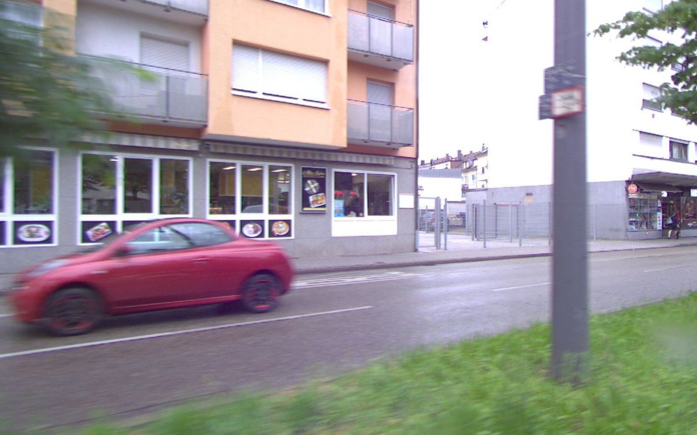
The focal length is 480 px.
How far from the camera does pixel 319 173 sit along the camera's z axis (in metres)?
16.8

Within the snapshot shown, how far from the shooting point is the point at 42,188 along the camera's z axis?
52.7 ft

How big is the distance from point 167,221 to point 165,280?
808 cm

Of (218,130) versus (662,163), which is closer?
(218,130)

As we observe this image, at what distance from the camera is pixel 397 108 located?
18.0m

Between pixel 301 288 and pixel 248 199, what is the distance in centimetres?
1491

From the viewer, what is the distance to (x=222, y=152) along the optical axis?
1510 cm

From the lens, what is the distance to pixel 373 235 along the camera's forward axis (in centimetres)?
1813

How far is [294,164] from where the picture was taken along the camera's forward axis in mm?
16398

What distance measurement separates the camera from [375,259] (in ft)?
51.8

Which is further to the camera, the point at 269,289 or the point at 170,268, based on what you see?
the point at 269,289

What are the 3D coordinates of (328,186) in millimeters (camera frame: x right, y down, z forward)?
(-692, -1047, 17076)

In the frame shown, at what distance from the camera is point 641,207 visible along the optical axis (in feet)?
94.5

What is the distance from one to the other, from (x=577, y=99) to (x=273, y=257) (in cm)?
522

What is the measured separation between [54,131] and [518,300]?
6949mm

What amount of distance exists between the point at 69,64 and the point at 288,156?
47.7 ft

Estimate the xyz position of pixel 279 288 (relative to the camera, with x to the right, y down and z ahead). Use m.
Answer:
(-1.08, 1.07, 7.75)

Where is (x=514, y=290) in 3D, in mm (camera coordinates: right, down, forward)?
(3154, 1335, 8908)

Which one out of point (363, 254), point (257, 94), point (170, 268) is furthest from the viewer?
point (363, 254)

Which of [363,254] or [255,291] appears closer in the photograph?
[255,291]

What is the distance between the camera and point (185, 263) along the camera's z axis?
273 inches

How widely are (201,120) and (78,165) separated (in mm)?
11688

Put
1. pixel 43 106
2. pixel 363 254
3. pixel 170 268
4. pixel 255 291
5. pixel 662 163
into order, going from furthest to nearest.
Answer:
pixel 662 163 → pixel 363 254 → pixel 255 291 → pixel 170 268 → pixel 43 106
